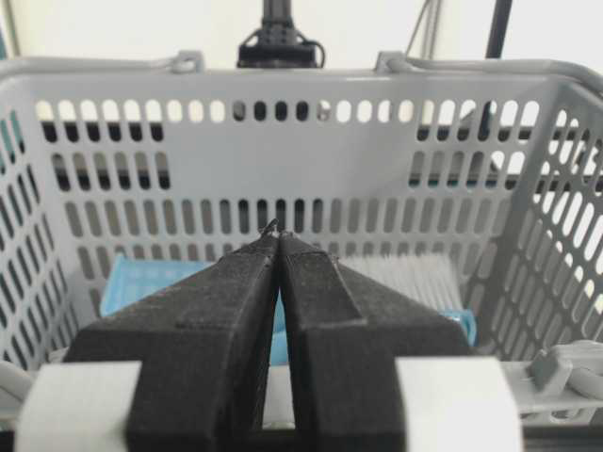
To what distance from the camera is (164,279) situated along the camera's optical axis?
47.1cm

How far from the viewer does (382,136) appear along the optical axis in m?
0.464

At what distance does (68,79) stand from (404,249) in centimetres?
30.8

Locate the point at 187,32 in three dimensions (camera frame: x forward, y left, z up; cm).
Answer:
(96.2, 16.7, 30.5)

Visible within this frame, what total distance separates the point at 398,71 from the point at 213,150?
0.490 ft

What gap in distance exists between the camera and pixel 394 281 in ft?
1.627

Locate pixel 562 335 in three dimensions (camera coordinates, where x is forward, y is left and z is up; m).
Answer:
(0.442, -0.201, -0.084)

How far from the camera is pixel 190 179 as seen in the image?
0.474 m

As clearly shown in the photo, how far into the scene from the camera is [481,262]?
1.819 ft

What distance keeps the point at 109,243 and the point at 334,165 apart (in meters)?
0.203

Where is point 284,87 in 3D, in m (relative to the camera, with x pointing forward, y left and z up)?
(0.427, 0.005, 0.096)

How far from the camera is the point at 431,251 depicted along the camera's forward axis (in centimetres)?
53.4

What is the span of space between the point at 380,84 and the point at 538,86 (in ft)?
0.393

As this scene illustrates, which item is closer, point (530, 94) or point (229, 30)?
point (530, 94)

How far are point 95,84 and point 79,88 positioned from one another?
0.012 meters

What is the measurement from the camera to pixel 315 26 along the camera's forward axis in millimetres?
973

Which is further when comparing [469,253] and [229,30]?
[229,30]

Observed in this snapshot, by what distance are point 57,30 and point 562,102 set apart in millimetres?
804

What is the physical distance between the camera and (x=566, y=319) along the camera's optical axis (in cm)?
43.7

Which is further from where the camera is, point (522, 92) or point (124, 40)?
point (124, 40)

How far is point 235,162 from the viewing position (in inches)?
18.41
